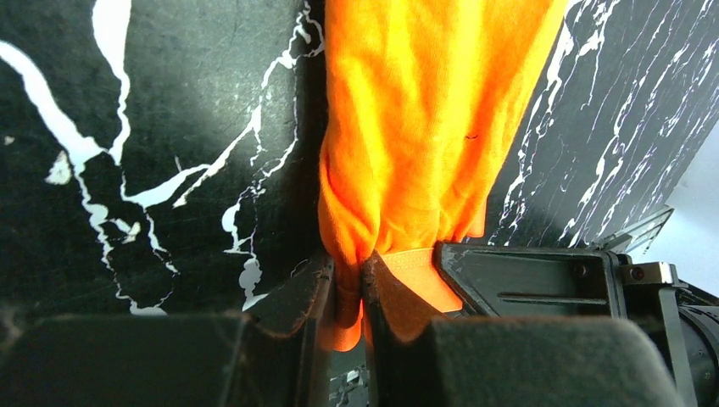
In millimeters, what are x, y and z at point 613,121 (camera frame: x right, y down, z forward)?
(200, -65, 277)

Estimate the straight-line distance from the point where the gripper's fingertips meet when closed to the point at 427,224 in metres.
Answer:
0.035

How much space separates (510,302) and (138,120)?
0.160 m

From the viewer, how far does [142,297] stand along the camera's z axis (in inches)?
4.35

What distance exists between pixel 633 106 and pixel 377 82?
28.3cm

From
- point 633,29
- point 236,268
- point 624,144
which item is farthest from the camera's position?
point 624,144

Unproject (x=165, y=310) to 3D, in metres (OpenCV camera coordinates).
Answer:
(-0.061, 0.034, 0.118)

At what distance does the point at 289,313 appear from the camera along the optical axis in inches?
3.07

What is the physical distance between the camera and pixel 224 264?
12.3cm

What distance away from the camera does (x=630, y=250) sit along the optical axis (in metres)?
0.581

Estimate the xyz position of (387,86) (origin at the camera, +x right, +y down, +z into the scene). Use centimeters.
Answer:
(1.0, -3.7, 11.2)

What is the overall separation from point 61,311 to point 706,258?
32.73 inches

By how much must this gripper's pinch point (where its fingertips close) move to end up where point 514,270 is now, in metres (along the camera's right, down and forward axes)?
(0.078, 0.012, 0.022)

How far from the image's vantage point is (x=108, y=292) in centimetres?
10.3

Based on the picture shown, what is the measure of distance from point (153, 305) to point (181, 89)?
2.67 inches

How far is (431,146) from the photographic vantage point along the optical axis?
127 mm

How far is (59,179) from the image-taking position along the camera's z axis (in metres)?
0.084

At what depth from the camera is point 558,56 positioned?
0.186m

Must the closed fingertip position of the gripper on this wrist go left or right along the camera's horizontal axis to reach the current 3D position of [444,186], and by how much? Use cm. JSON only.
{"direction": "right", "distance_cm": 4.0}

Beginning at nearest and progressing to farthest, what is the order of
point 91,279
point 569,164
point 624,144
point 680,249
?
point 91,279 < point 569,164 < point 624,144 < point 680,249

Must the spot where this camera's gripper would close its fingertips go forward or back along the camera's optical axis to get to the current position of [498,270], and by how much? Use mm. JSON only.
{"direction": "forward", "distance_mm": 21}

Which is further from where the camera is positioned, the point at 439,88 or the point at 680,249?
the point at 680,249

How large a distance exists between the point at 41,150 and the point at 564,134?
10.25 inches

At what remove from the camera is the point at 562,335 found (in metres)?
0.033

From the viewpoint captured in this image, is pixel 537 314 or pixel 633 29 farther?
pixel 633 29

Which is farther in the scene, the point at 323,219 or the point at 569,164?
the point at 569,164

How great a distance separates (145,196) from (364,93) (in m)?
0.067
